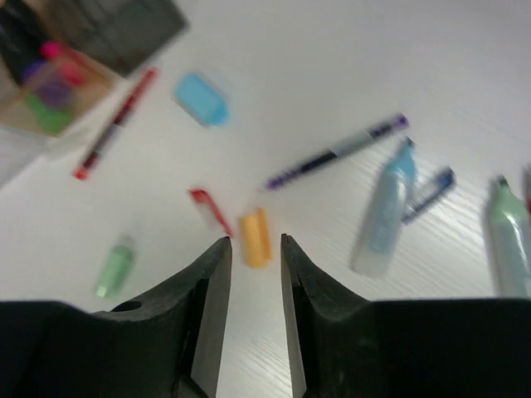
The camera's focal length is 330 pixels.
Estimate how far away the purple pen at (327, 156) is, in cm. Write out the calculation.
True size ≈ 12.0 cm
Endpoints: (264, 187), (406, 118)
Size in the image = sqrt((406 - 264)^2 + (187 - 118)^2) = 158 px
Depth = focal length * true size / size in the image = 330 * 12.0 / 158 = 25.1 cm
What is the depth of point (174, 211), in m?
0.269
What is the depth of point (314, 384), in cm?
6.1
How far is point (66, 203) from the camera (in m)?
0.283
